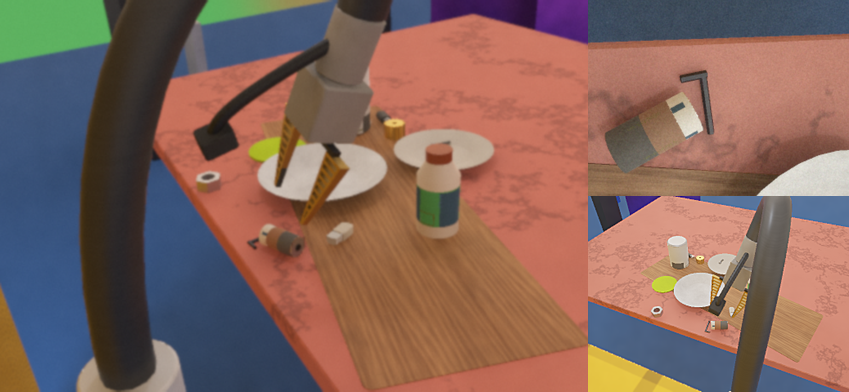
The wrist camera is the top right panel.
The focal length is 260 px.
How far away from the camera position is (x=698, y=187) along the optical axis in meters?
0.18

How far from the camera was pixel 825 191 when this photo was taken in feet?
0.73

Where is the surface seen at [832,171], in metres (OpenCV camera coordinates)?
(0.087, 0.056, 0.209)

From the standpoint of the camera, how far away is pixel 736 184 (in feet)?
0.64

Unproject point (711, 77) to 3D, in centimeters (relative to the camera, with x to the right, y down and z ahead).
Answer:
(-0.5, -1.3, 16.5)

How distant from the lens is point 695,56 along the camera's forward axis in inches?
6.20

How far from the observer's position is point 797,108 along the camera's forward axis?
196mm

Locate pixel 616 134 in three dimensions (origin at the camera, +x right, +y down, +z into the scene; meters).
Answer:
(-0.055, 0.020, 0.134)

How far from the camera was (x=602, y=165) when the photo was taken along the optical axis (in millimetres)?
153

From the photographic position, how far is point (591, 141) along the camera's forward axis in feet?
0.48

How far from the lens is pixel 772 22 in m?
1.06

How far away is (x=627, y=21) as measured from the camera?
0.86 metres
